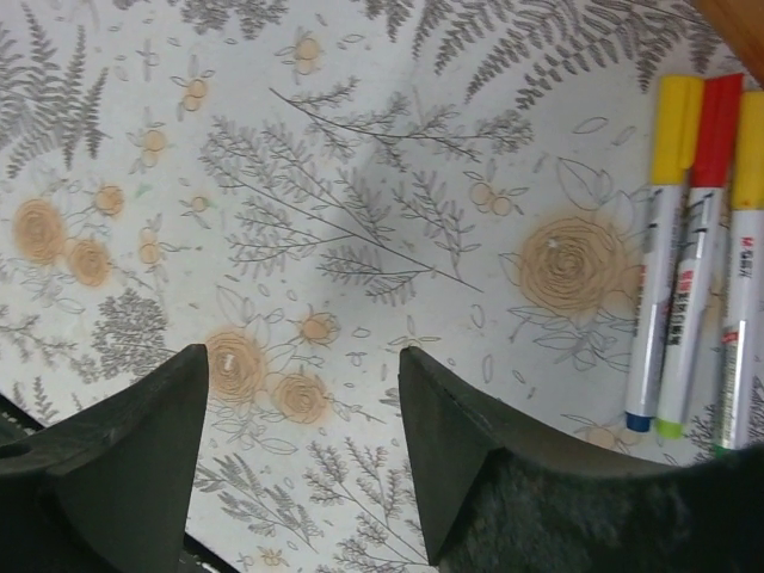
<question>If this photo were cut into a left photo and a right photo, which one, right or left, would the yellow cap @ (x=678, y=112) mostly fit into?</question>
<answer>right</answer>
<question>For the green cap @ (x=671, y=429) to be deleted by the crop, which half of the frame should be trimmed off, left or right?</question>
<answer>right</answer>
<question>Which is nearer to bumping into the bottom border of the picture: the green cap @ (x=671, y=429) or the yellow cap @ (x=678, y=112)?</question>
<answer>the green cap</answer>
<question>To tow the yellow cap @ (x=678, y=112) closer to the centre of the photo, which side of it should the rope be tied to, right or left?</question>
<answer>left</answer>
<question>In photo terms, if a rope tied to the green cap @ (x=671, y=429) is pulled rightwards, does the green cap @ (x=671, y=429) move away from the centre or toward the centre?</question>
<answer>away from the centre</answer>
